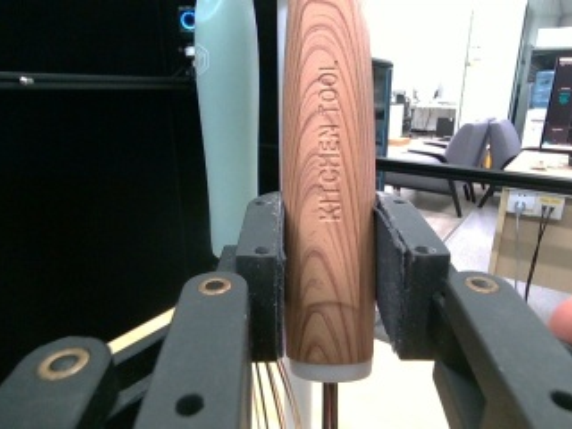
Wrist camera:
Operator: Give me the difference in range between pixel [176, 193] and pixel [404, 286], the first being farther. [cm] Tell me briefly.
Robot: Estimated 129.7cm.
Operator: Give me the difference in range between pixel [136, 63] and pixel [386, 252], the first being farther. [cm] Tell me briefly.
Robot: Estimated 110.2cm.
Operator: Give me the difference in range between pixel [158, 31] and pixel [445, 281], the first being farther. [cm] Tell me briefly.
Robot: Estimated 115.3cm.
